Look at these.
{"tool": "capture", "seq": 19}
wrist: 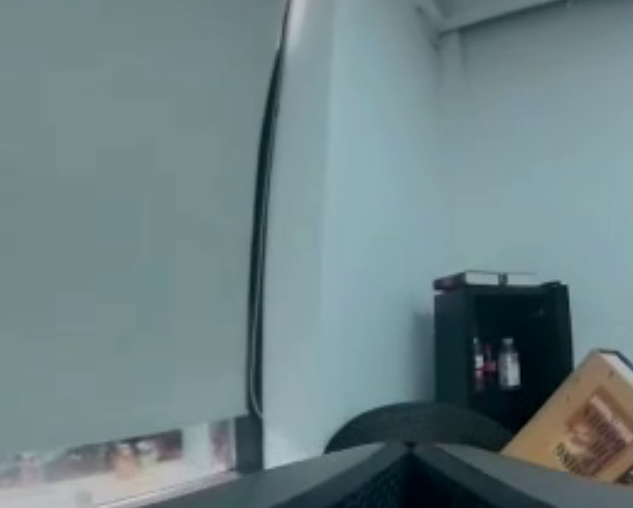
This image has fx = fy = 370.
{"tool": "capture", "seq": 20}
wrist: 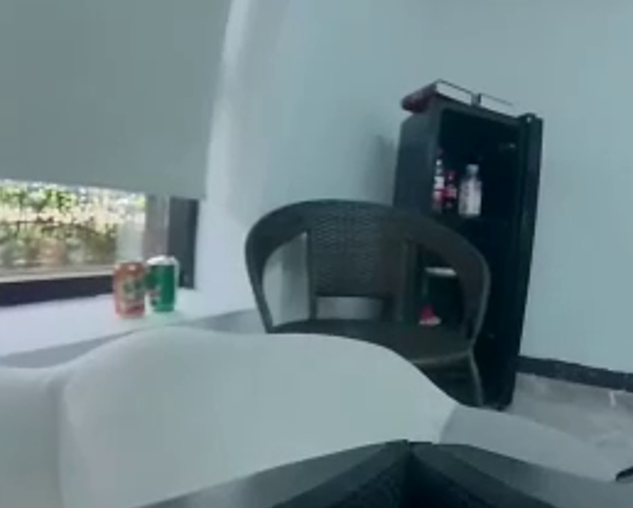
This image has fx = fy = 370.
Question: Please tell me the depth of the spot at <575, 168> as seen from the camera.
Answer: about 1351 millimeters

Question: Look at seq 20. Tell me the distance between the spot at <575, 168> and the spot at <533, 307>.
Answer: about 676 millimeters

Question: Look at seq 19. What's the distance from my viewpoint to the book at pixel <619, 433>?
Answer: about 123 millimeters

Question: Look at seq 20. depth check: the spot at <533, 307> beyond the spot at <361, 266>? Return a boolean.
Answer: true

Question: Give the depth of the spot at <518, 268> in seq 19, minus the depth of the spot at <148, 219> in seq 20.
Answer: 548 millimeters

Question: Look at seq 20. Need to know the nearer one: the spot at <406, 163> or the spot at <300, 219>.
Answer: the spot at <300, 219>

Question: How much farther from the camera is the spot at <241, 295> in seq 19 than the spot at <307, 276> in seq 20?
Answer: 178 millimeters

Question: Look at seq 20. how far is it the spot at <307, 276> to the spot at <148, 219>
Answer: about 503 millimeters

